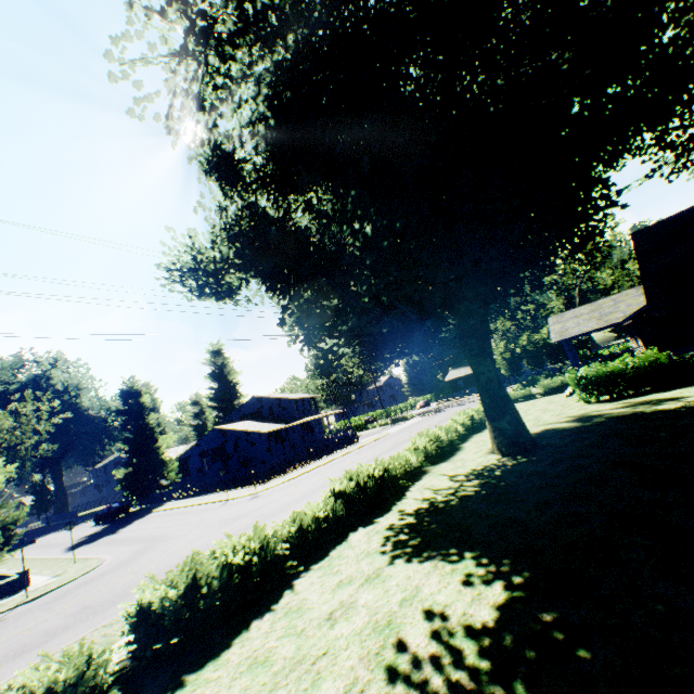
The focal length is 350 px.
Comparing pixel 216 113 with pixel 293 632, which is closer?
pixel 293 632

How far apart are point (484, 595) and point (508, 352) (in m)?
45.5

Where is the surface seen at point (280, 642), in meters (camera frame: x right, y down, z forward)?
(-1.30, 5.76, 6.77)

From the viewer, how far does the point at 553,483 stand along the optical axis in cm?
1077

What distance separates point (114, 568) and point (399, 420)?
4520cm

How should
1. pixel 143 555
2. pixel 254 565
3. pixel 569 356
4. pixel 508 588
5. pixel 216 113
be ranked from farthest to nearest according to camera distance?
pixel 569 356
pixel 143 555
pixel 216 113
pixel 254 565
pixel 508 588

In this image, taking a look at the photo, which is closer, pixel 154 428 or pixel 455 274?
pixel 455 274

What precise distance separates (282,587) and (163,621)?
2898 millimetres

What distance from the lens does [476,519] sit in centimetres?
973

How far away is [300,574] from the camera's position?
9.62m

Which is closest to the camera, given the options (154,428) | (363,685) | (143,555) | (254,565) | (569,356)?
(363,685)

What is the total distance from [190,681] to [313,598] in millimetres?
2731

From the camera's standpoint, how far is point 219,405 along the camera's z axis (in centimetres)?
7006

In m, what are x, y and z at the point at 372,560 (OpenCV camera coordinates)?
(0.67, 5.63, 9.16)

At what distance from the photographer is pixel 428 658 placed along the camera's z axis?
5.25 m

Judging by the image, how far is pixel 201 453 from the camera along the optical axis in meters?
42.2

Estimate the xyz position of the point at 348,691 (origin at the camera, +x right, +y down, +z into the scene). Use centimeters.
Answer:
(2, 505, 509)

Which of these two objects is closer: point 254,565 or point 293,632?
point 293,632

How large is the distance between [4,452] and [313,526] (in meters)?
40.7

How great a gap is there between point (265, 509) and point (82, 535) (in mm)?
25189

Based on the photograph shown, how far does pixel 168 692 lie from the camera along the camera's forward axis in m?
6.27

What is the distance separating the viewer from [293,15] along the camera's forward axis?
930 centimetres

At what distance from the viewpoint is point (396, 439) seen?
34.0 metres
